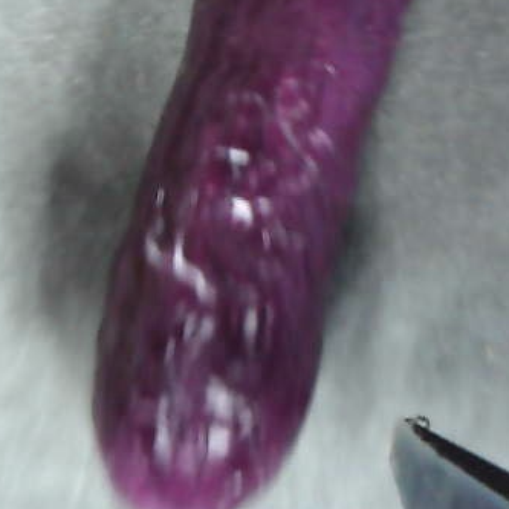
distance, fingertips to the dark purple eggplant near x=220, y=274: 36 mm.
